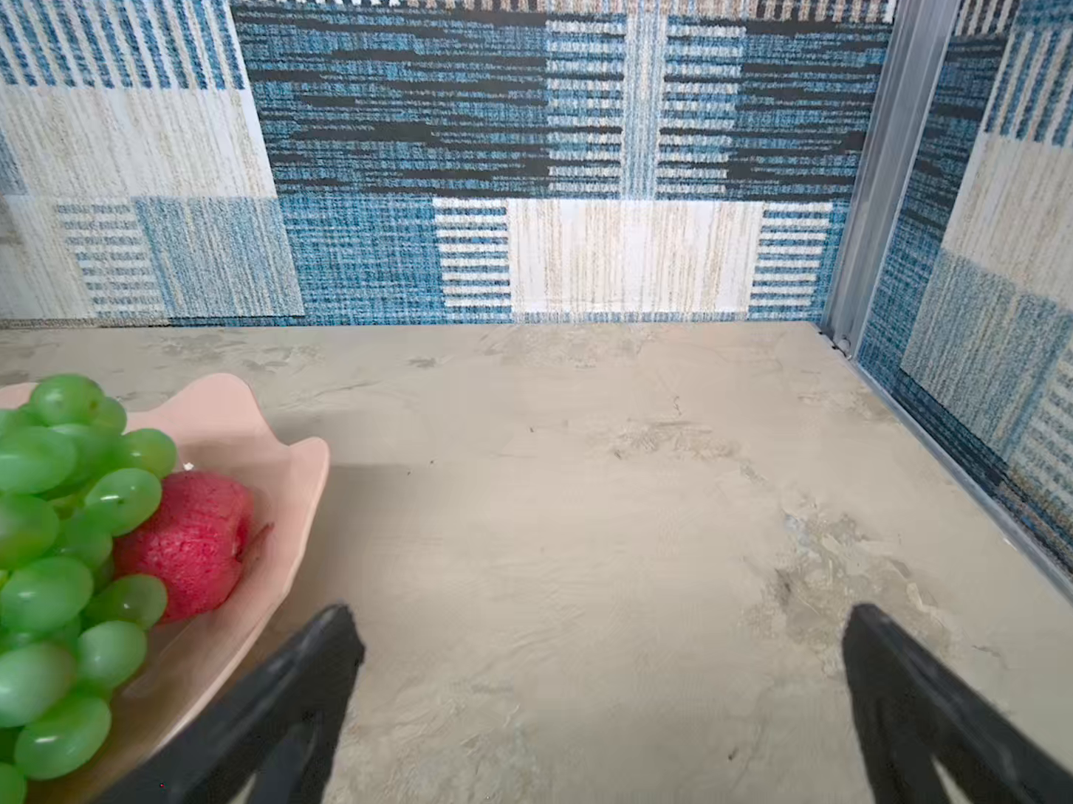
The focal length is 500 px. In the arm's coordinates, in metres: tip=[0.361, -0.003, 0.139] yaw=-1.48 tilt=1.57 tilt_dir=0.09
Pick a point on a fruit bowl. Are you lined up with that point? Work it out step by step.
Fruit bowl: at (283, 454)
Going straight down, the gripper lands: below the image
Offset right in the image ≈ -0.160 m
Offset up in the image ≈ 0.139 m
Image right, in the arm's axes = (cos(yaw), sin(yaw)) = (cos(-1.48), sin(-1.48)) = (0.091, -0.996)
Image up, in the arm's axes = (-sin(yaw), cos(yaw)) = (0.996, 0.091)
Move = offset right × image right + offset up × image up = -0.160 × (0.091, -0.996) + 0.139 × (0.996, 0.091) = (0.124, 0.172) m
Goal = tip + move = (0.361, -0.003) + (0.124, 0.172) = (0.485, 0.169) m
Length of the move = √(0.124² + 0.172²) = 0.212 m
Lined up (within 0.02 m)? 0.212 ≥ 0.02, so no
